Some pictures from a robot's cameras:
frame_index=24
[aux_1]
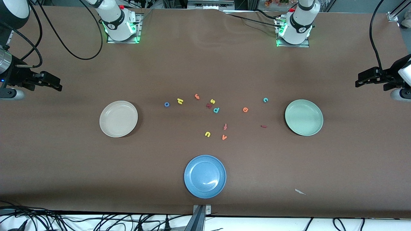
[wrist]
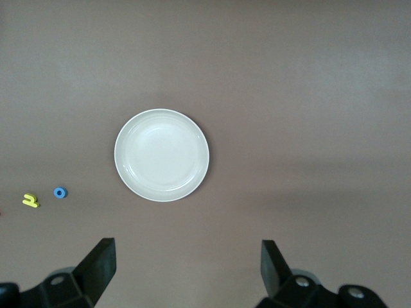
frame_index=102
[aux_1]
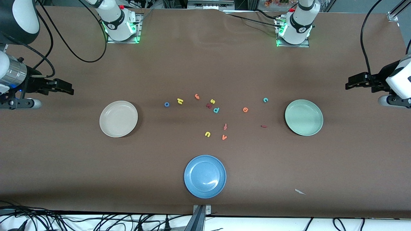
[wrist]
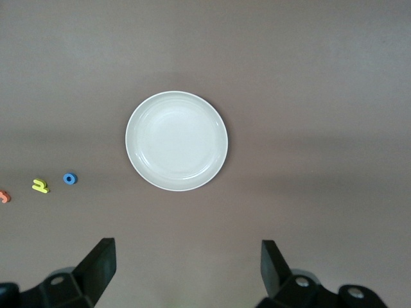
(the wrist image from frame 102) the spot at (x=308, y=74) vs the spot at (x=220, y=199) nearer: The spot at (x=308, y=74).
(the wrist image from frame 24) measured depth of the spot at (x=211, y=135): 54 cm.
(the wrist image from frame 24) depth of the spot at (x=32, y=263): 60 cm.
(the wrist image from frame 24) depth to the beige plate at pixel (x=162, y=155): 54 cm.
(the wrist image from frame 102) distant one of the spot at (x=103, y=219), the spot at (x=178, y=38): The spot at (x=103, y=219).
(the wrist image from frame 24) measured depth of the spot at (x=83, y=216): 58 cm.
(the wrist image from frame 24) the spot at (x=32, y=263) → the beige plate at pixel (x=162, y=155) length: 42 cm.
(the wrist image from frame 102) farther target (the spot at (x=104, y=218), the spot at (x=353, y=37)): The spot at (x=104, y=218).
